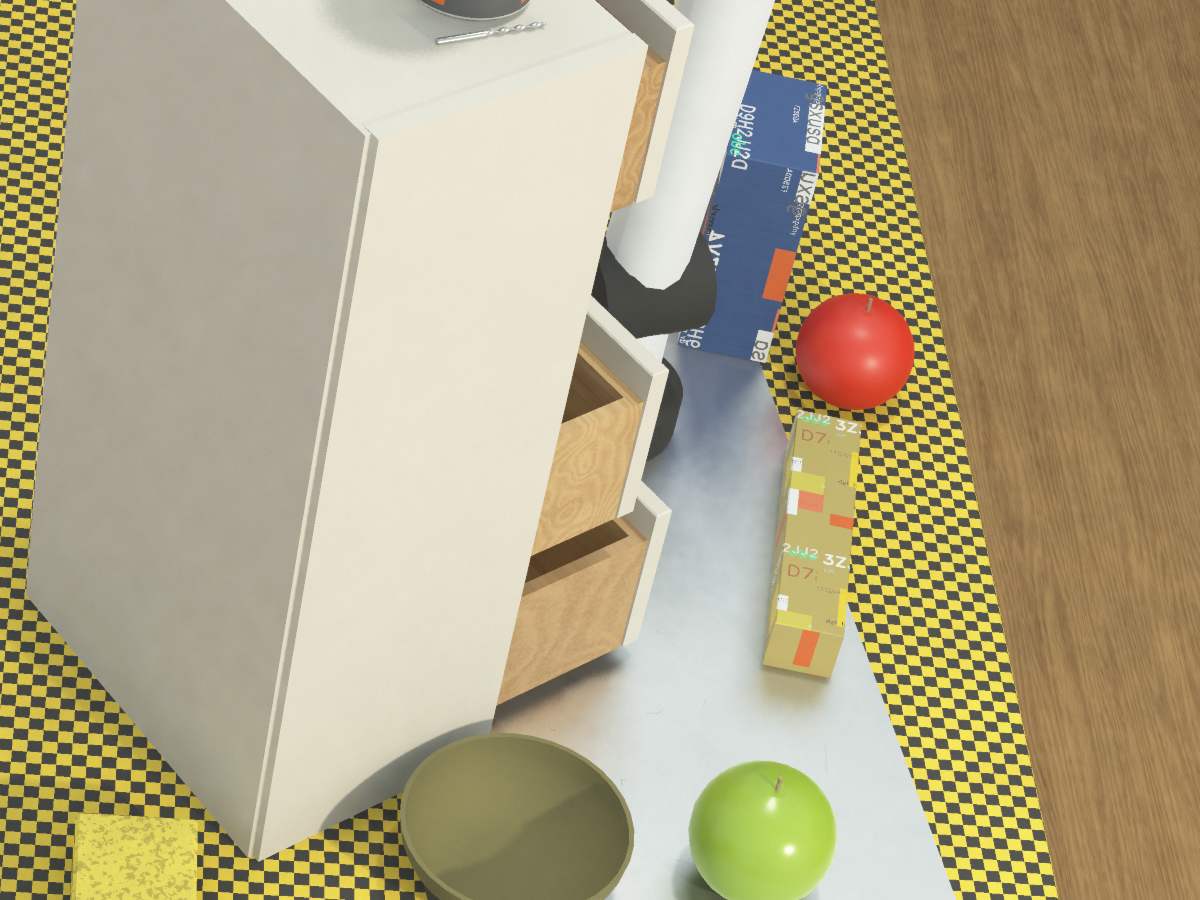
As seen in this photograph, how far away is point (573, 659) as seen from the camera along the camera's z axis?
2.014 m

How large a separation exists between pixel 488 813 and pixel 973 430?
166.0 cm

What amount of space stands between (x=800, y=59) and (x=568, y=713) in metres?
0.710

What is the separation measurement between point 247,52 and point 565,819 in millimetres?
544

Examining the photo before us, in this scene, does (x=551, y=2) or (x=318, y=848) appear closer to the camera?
(x=551, y=2)

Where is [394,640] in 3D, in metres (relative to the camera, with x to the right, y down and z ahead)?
(-0.111, 0.103, 1.829)

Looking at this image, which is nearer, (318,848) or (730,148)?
(318,848)

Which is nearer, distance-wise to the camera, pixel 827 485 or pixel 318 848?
pixel 318 848

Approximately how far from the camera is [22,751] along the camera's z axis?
191.6 cm

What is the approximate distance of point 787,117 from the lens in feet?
7.208

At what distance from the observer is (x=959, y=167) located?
384.1cm

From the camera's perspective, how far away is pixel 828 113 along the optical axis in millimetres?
2490

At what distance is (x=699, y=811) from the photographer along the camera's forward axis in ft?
6.235

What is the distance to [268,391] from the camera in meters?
1.690

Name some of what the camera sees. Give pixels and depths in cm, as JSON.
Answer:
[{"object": "box", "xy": [760, 212], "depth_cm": 218.6}]

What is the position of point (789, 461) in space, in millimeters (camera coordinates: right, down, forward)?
(122, 7, 2165)

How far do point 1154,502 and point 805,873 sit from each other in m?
1.672

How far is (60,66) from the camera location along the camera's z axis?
2371mm
